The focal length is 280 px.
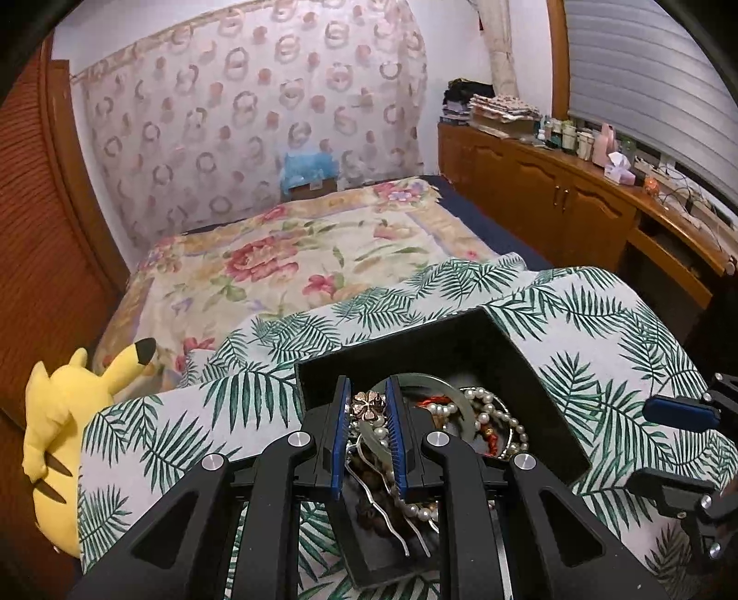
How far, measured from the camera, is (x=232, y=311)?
0.711 metres

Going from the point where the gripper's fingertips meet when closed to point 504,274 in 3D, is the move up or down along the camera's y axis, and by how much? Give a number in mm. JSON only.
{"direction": "up", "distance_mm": 106}

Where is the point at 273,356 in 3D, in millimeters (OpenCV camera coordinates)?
(-193, 85, 551)

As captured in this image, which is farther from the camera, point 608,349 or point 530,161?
point 530,161

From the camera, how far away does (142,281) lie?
82.5cm

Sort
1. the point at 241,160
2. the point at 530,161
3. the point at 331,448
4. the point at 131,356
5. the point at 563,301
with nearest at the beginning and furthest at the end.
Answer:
1. the point at 331,448
2. the point at 563,301
3. the point at 131,356
4. the point at 530,161
5. the point at 241,160

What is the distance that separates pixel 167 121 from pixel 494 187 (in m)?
2.059

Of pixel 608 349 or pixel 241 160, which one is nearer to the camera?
pixel 608 349

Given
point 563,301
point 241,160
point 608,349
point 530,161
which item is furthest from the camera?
point 241,160

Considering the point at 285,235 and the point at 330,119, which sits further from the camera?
the point at 330,119

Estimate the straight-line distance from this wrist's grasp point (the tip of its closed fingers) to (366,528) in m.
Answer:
0.092

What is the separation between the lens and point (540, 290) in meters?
0.265

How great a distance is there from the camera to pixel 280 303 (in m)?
0.719

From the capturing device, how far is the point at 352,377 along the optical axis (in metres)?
0.174

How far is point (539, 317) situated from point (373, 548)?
242 mm

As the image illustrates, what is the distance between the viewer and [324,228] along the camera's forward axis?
100.1cm

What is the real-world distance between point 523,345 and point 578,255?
4.000 feet

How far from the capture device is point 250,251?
946 mm

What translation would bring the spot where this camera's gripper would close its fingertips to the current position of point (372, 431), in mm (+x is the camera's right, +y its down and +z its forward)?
(3, 32, 21)

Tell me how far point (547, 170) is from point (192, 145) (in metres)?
2.006

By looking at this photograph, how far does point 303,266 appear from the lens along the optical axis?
839 mm

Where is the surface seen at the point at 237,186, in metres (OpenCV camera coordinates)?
(-0.858, -0.838, 1.583)

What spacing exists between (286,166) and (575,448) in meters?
1.950

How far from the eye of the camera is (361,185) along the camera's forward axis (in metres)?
1.830

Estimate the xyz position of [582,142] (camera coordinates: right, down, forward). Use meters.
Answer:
(1.117, -0.897, 0.954)

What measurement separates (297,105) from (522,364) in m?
1.897

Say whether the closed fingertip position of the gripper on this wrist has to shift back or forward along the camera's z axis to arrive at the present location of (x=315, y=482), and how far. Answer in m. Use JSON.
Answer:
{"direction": "back", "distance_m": 0.066}
